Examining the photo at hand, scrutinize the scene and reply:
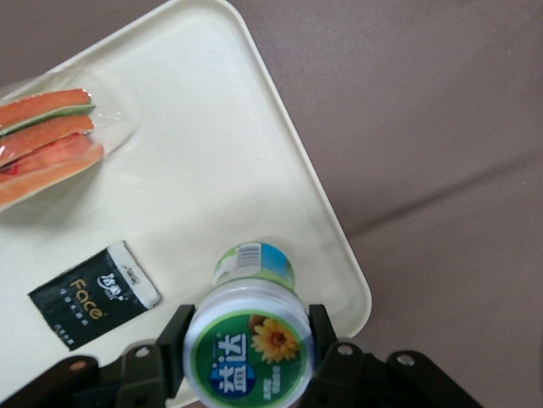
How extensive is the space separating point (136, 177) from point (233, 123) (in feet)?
0.27

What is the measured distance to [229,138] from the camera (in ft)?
0.76

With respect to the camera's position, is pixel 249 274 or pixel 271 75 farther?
pixel 271 75

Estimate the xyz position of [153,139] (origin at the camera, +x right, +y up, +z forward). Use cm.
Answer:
(-8.8, 4.7, 23.5)

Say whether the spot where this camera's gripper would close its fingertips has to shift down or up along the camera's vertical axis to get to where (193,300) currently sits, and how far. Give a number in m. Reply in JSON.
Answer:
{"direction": "down", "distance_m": 0.022}

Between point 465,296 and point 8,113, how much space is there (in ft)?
1.06

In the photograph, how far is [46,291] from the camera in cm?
23.1

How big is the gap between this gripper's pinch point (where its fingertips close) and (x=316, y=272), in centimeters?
10.1

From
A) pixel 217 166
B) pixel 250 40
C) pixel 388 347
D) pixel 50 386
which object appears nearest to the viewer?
pixel 50 386

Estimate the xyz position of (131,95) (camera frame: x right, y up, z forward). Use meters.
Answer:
(-0.102, 0.077, 0.230)

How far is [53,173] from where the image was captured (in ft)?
0.65

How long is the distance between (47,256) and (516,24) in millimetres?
375

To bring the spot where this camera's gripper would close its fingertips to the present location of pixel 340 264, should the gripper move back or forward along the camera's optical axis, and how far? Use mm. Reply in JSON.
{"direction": "forward", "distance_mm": 90}

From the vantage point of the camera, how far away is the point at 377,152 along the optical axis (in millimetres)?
231

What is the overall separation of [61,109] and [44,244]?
11.2 cm

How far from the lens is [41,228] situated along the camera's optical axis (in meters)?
0.25

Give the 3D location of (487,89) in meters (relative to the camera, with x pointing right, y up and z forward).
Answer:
(0.144, 0.078, 0.220)

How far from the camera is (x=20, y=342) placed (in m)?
0.27

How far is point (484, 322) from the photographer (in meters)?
0.25

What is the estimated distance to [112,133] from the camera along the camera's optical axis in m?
0.23

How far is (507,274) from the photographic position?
0.24 meters

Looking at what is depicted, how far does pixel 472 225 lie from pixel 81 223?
0.29 m

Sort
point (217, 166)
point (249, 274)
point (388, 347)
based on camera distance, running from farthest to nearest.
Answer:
point (388, 347)
point (217, 166)
point (249, 274)

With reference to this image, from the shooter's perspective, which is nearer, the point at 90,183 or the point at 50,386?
the point at 50,386

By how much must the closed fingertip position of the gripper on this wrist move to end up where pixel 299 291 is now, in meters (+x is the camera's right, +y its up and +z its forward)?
(0.029, -0.014, 0.096)

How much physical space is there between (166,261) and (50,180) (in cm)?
9.6

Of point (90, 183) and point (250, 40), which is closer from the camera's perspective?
point (250, 40)
